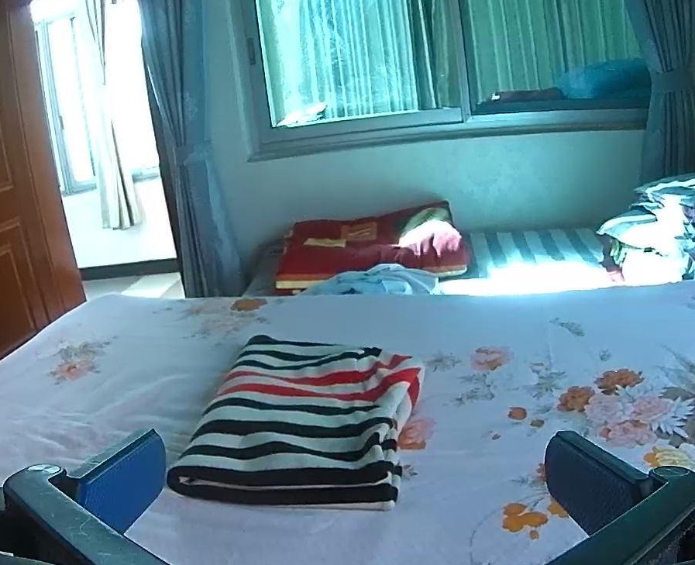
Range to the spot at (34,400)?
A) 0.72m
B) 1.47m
A
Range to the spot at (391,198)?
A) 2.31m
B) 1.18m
A
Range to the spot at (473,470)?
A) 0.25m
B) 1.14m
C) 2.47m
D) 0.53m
D
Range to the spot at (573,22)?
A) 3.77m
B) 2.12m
B
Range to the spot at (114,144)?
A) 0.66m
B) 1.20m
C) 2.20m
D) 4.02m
D
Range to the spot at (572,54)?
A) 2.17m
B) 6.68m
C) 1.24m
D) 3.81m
A
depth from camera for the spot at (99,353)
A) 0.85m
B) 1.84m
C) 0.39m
A
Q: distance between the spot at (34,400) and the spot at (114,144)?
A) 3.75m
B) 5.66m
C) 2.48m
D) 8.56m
A
